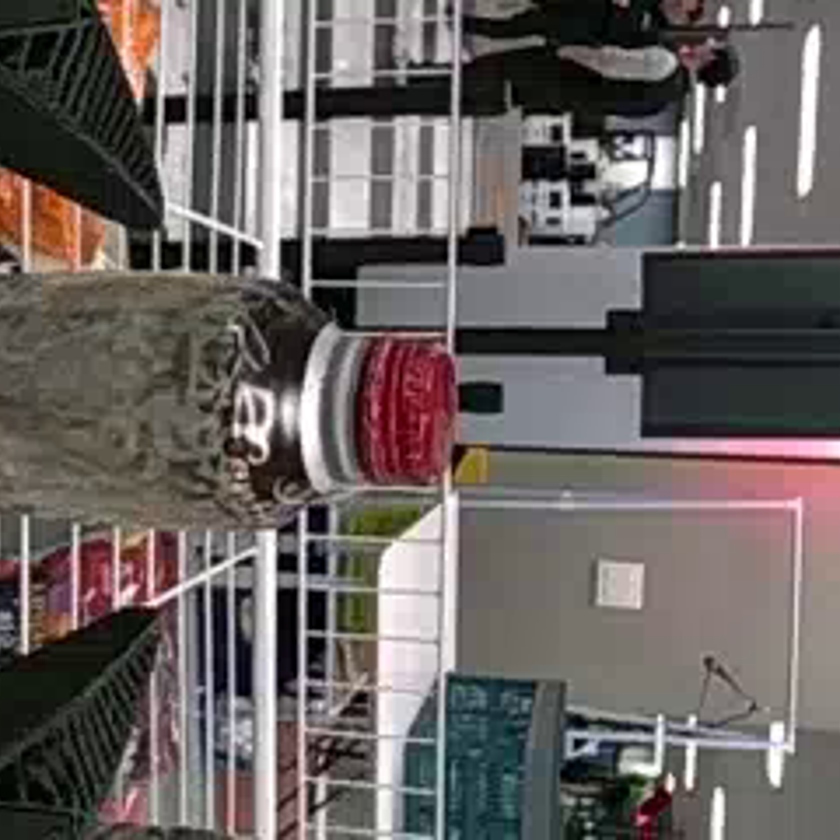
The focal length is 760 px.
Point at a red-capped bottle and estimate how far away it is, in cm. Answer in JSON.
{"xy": [155, 400], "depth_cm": 15.9}
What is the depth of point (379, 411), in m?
0.171
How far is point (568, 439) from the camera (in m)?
2.082
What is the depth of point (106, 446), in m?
0.162
